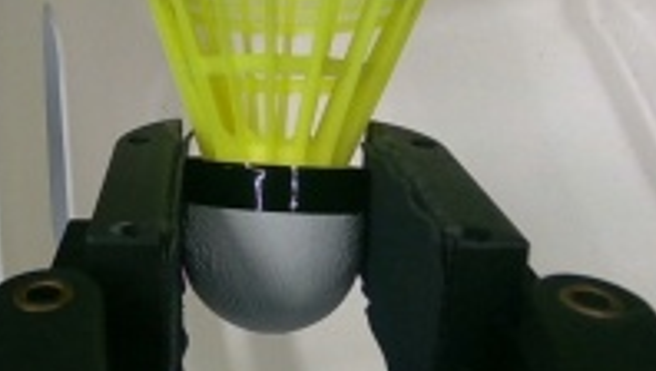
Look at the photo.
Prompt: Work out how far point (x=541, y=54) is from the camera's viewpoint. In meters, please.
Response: 0.328 meters

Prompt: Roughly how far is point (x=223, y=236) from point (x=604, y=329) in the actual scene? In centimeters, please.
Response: 4.5 centimeters

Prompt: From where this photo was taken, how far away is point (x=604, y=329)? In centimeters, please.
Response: 7.1 centimeters

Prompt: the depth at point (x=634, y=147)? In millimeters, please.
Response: 314 millimeters

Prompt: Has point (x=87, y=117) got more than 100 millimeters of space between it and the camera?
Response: yes

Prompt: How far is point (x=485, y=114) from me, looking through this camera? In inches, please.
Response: 12.4 inches

